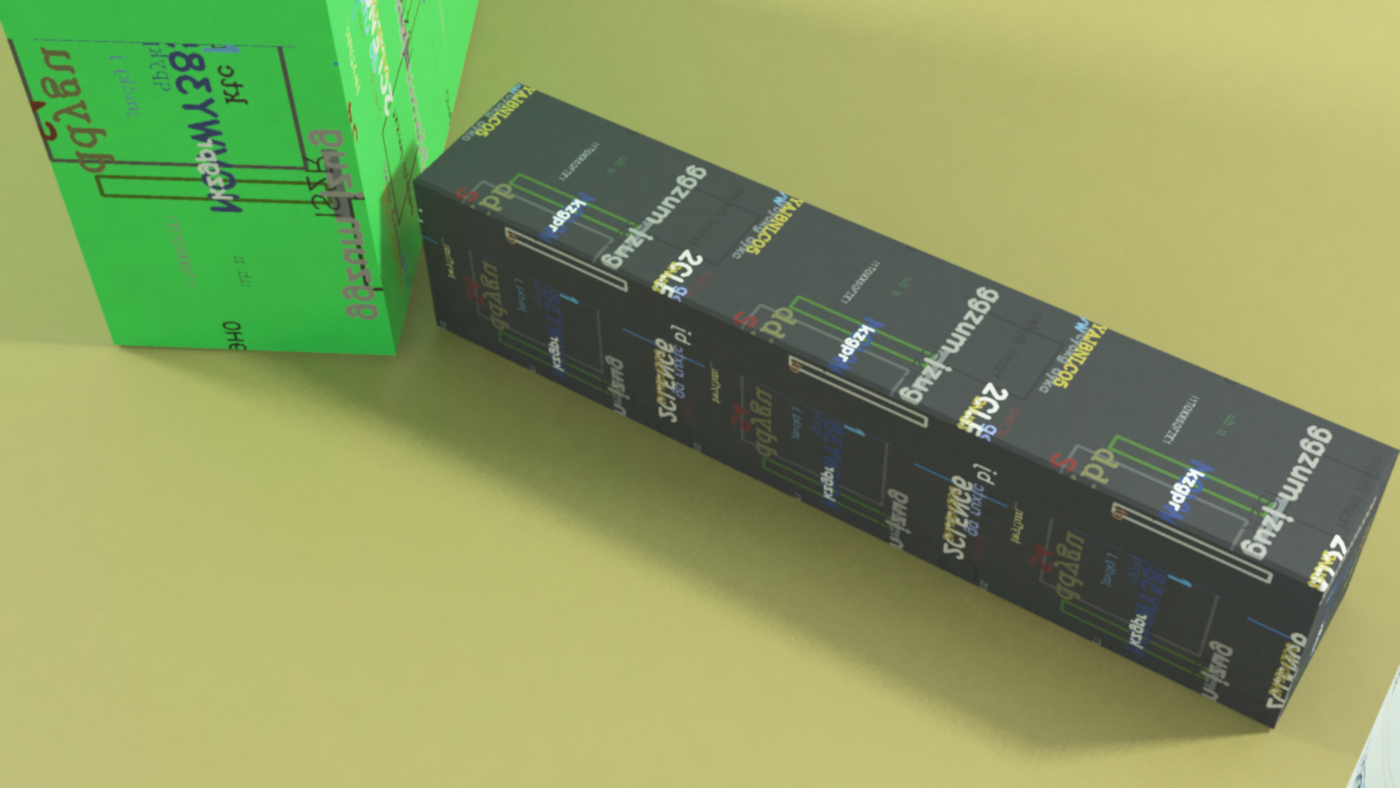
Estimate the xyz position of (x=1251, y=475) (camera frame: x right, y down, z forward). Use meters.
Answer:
(0.097, 0.014, 0.351)

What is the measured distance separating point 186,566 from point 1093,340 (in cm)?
18.4

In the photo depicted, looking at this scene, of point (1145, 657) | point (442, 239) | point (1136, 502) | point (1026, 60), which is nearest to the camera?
point (1136, 502)

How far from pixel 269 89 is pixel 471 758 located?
132mm

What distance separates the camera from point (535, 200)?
1.317 ft

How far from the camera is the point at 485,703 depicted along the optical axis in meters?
0.375

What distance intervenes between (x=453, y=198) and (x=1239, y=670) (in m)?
0.179

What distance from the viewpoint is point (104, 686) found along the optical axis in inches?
14.91

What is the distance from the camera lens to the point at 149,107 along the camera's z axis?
0.385 meters

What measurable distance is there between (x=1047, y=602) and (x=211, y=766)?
6.30 inches

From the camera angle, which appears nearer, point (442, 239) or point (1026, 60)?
point (442, 239)

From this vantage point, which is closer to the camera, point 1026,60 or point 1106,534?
point 1106,534

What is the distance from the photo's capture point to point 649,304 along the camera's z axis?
1.277 feet

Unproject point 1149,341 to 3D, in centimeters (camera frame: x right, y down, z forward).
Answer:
(9.8, -1.1, 43.3)

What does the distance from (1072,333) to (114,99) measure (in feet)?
0.621

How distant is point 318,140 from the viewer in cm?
38.8

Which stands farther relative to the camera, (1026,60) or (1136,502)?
(1026,60)

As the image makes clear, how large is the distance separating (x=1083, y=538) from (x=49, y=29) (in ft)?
0.703

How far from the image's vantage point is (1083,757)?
364mm

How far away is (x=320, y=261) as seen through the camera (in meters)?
0.413

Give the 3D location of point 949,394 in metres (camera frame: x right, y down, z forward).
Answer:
(0.046, 0.000, 0.365)

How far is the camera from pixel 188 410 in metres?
0.425

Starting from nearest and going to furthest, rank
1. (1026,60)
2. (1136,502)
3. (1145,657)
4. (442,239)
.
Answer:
(1136,502) < (1145,657) < (442,239) < (1026,60)
